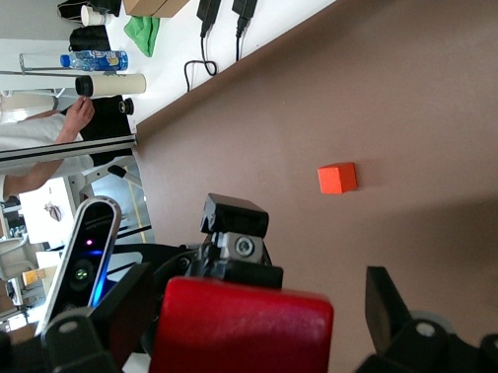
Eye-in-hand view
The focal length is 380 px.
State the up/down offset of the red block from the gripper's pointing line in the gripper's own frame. 0.009 m down
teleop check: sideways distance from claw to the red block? 0.007 m to the left
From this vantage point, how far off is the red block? 0.139 m
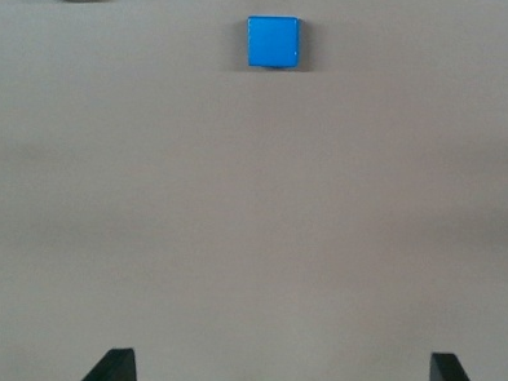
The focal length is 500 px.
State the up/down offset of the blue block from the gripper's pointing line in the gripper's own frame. 0.162 m up
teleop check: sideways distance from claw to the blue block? 0.035 m to the left
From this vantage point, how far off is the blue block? 0.512 m
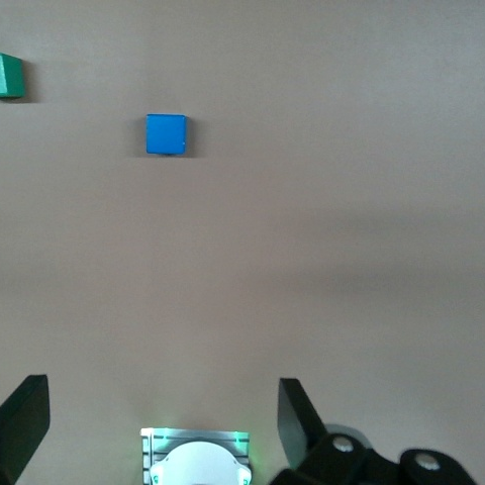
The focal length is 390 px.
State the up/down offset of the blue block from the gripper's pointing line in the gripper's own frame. 0.161 m up
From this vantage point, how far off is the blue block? 0.511 m
